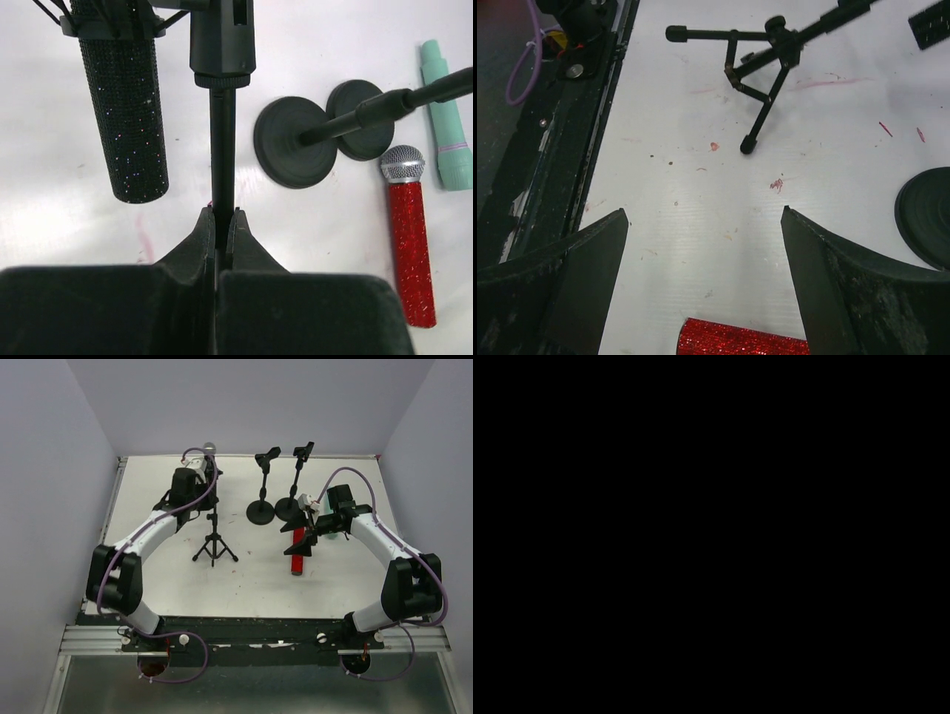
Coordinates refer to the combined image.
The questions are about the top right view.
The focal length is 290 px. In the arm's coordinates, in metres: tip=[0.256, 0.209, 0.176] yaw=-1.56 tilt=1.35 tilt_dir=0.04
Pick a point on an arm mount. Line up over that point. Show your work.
Arm mount: pixel (573, 66)
Spot straight below the gripper: (731, 272)
Offset right in the picture ≈ -0.245 m
Offset up in the picture ≈ 0.331 m
Picture right, in the arm's axes = (cos(yaw), sin(yaw)) = (cos(-1.56), sin(-1.56)) = (0.011, -1.000)
Picture up, in the arm's axes = (-sin(yaw), cos(yaw)) = (1.000, 0.011)
Move = offset right · picture right + offset up · picture up = -0.245 · (0.011, -1.000) + 0.331 · (1.000, 0.011) = (0.328, 0.249) m
New position = tip + move = (0.256, 0.209) + (0.328, 0.249) = (0.584, 0.458) m
Length of the move = √(0.328² + 0.249²) = 0.412 m
Lined up before the move (within 0.02 m)? 0.412 ≥ 0.02, so no
